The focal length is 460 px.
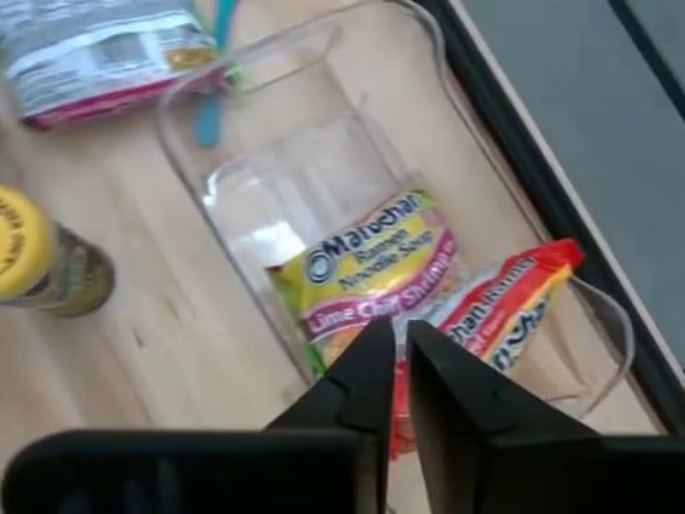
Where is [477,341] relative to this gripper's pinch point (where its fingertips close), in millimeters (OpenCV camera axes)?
(53, 23, 121)

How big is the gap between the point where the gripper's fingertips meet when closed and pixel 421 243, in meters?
0.192

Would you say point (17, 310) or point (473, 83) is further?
point (473, 83)

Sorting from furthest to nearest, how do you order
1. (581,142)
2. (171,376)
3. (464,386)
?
1. (581,142)
2. (171,376)
3. (464,386)

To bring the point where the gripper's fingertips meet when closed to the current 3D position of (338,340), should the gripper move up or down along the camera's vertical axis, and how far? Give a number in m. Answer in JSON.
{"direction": "down", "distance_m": 0.032}

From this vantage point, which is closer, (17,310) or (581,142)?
(17,310)

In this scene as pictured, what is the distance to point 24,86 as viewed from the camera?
0.283 meters

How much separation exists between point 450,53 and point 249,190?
20.7 centimetres

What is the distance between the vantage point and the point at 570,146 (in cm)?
146.7

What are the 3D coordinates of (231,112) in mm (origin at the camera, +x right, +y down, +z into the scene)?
(-81, -107, 346)

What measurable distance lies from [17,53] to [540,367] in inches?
16.29

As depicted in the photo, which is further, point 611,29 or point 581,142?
point 611,29

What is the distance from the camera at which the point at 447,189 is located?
36.9 centimetres

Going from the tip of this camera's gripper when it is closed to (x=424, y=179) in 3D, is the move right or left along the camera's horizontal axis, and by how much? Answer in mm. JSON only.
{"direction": "right", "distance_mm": 51}

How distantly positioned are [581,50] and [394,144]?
1.552m

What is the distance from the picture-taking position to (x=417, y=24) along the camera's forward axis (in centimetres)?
39.3

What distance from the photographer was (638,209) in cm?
147.6

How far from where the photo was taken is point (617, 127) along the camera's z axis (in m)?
1.525

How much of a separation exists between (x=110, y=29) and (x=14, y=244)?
0.553 ft

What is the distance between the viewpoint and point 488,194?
376mm

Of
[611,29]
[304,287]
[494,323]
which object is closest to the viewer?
[494,323]

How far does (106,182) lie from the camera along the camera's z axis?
12.54 inches

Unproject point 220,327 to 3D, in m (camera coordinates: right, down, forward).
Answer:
(-0.082, 0.047, 0.315)

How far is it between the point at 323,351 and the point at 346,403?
0.223 meters

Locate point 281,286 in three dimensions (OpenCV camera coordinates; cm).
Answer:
(-3.7, 1.8, 28.5)

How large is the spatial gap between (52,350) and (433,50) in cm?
36.1

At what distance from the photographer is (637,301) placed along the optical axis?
0.374m
